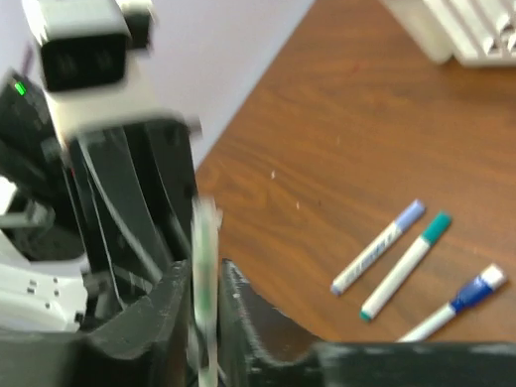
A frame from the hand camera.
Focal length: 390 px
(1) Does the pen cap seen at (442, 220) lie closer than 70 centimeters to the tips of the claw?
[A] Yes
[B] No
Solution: A
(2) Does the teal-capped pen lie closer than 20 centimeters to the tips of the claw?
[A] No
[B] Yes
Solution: A
